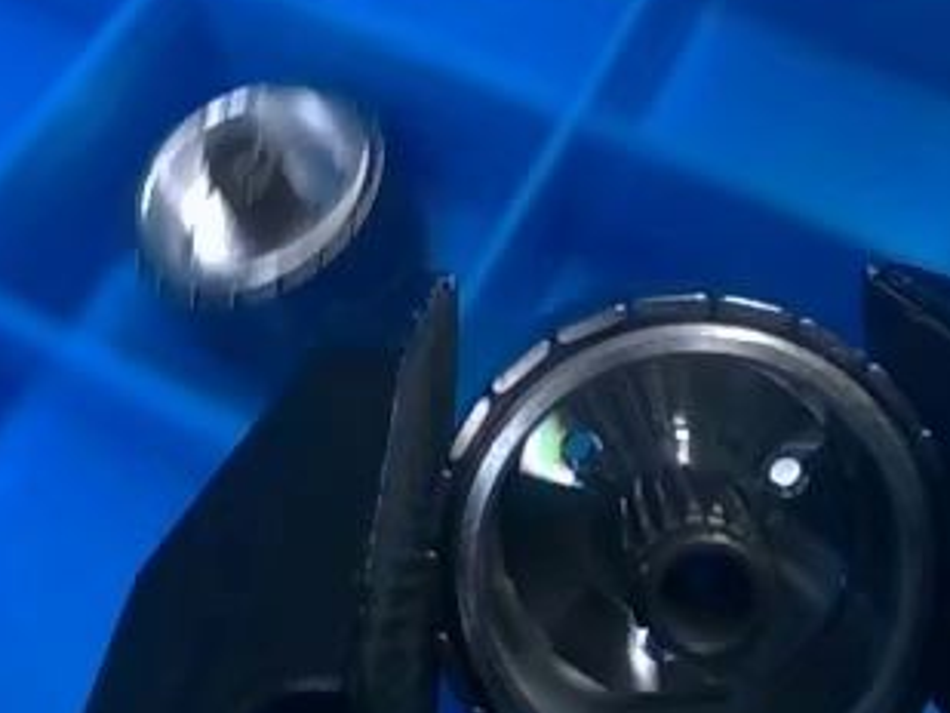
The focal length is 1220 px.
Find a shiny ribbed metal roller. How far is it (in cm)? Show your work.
Location: (690, 520)
Endpoints: (450, 562), (933, 562)
Size in pixels = 933 - 450 = 483 px
Physical size ≈ 3.1 cm
Depth = focal length * physical size / size in pixels = 1220 * 3.1 / 483 = 7.8 cm
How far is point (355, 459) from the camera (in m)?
0.07
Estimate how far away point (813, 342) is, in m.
0.08
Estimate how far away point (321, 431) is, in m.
0.07
